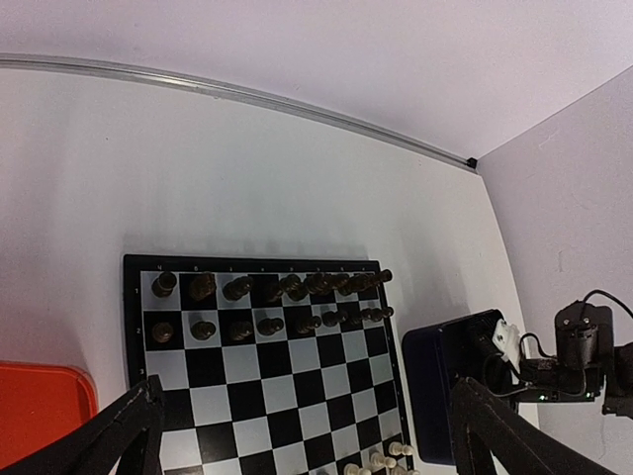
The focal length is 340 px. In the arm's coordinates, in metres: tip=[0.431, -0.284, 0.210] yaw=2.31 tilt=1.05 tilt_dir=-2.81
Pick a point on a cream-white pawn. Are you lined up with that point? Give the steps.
Cream-white pawn: at (397, 449)
Spot straight below the gripper: (171, 390)
Error right in the image ≈ 0.235 m
Error up in the image ≈ -0.066 m
Image right, in the arm's axes = (cos(yaw), sin(yaw)) = (cos(2.31), sin(2.31)) = (-0.674, 0.739)
Image up, in the arm's axes = (-sin(yaw), cos(yaw)) = (-0.739, -0.674)
Move = error right * image right + error up * image up = 0.235 * (-0.674, 0.739) + (-0.066) * (-0.739, -0.674) = (-0.110, 0.218) m
Target = tip + move = (0.431, -0.284) + (-0.110, 0.218) = (0.321, -0.066) m
Length of the move = sqrt((-0.110)^2 + 0.218^2) = 0.244 m
Lined up (within 0.02 m)? 0.244 >= 0.02, so no
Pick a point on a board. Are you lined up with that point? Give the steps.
Board: at (287, 403)
Spot straight below the gripper: (171, 390)
Error right in the image ≈ 0.103 m
Error up in the image ≈ -0.006 m
Image right, in the arm's axes = (cos(yaw), sin(yaw)) = (cos(2.31), sin(2.31)) = (-0.674, 0.739)
Image up, in the arm's axes = (-sin(yaw), cos(yaw)) = (-0.739, -0.674)
Move = error right * image right + error up * image up = 0.103 * (-0.674, 0.739) + (-0.006) * (-0.739, -0.674) = (-0.065, 0.080) m
Target = tip + move = (0.431, -0.284) + (-0.065, 0.080) = (0.366, -0.204) m
Length of the move = sqrt((-0.065)^2 + 0.080^2) = 0.103 m
Lined up (within 0.02 m)? 0.103 >= 0.02, so no
